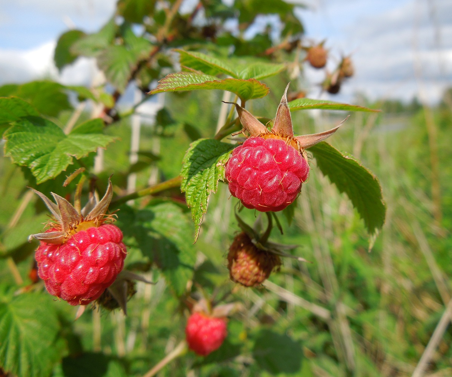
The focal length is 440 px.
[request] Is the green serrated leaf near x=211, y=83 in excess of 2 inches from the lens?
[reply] Yes
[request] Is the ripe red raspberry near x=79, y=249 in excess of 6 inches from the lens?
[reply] No
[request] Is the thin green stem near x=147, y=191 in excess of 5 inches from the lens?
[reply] No
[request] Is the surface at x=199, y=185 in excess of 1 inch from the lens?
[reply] Yes
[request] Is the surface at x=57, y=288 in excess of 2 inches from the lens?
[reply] Yes
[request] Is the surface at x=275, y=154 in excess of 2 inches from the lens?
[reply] Yes
